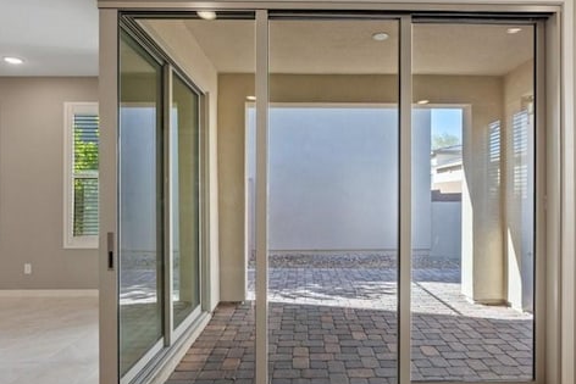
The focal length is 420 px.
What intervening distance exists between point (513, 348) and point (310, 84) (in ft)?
7.46

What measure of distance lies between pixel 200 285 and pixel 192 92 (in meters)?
1.41

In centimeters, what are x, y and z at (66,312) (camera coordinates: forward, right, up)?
(503, -258, -142)

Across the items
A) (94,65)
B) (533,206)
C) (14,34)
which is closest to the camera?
(533,206)

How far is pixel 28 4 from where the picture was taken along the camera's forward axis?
3765 millimetres

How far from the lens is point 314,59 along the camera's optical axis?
2.84m

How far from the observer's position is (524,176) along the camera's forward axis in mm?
2797

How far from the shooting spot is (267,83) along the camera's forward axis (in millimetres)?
2768

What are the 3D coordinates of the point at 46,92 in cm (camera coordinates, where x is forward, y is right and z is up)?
(589, -321, 133)

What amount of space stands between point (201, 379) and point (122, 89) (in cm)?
195

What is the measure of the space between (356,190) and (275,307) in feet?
3.17

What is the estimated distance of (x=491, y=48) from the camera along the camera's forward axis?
2.83 m

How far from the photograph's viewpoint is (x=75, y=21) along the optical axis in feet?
13.5

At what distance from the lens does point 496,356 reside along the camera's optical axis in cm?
278

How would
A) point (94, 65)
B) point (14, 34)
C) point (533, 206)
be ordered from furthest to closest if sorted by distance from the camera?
point (94, 65)
point (14, 34)
point (533, 206)

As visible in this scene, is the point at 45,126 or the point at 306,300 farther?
the point at 45,126

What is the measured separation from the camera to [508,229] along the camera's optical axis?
9.23 feet

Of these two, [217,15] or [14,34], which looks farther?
[14,34]

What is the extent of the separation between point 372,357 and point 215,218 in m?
1.44

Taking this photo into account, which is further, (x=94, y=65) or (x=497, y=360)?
(x=94, y=65)

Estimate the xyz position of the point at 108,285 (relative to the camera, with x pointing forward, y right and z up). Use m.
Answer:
(2.68, -1.12, -0.59)

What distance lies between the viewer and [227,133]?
2909 millimetres

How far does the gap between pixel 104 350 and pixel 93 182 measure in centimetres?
371
